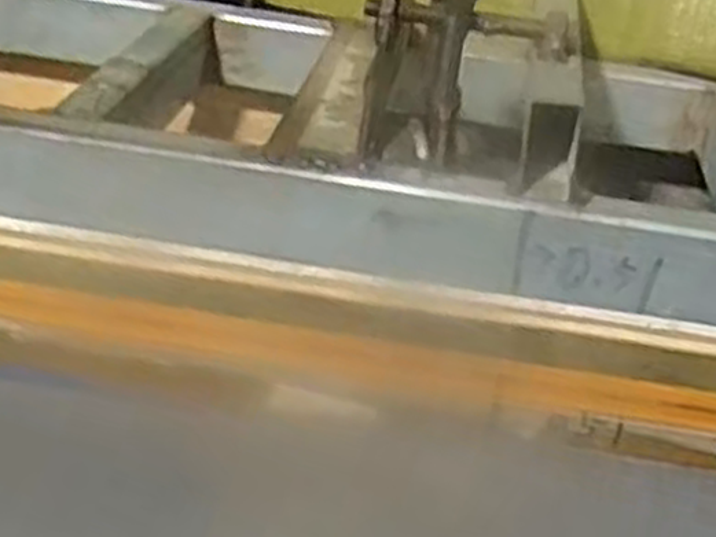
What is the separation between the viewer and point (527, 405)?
461 millimetres

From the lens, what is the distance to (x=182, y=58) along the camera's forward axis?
53.5 cm

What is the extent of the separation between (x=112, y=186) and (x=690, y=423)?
0.261 metres

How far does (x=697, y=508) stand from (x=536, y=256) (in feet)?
0.472

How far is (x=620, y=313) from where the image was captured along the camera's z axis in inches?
16.17

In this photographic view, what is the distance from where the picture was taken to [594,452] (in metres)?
0.456

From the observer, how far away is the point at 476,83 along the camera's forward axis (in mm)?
561

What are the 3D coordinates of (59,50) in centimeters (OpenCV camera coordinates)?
(-16.3, -12.0, 59.4)

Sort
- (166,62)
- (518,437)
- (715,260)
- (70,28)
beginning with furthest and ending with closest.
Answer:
1. (70,28)
2. (166,62)
3. (518,437)
4. (715,260)

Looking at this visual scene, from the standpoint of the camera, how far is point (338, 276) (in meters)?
0.426

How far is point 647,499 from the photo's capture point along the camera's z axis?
450mm

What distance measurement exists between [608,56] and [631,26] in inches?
0.79

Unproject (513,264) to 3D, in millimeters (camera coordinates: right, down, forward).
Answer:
(60, -2, 405)

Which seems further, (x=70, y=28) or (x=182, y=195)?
(x=70, y=28)

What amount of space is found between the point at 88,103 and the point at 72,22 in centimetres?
17.2

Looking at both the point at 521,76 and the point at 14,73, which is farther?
the point at 14,73

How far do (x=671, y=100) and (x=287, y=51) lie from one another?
207 millimetres

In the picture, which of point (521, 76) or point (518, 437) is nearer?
point (518, 437)

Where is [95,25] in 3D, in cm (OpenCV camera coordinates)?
(-14.1, -13.1, 58.4)

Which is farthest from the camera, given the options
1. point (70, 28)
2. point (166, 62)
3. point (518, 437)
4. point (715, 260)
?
point (70, 28)

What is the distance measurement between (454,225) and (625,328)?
0.266 feet

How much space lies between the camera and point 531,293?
1.337 feet

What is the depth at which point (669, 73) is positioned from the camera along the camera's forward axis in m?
0.549
